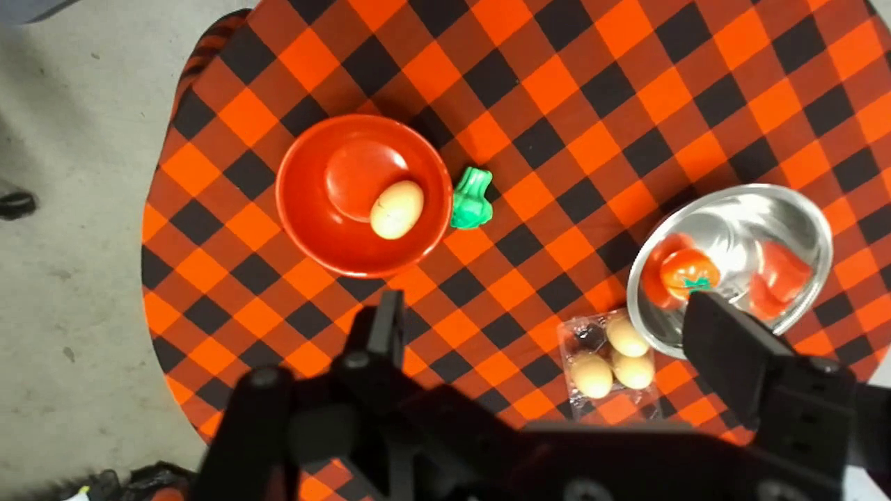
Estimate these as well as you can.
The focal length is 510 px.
approx. length of the green toy broccoli (cm): 6.1
required jaw opening for the green toy broccoli (cm): 3.4
the bowl width estimate (cm): 16.1
the bowl observed depth (cm): 50.9
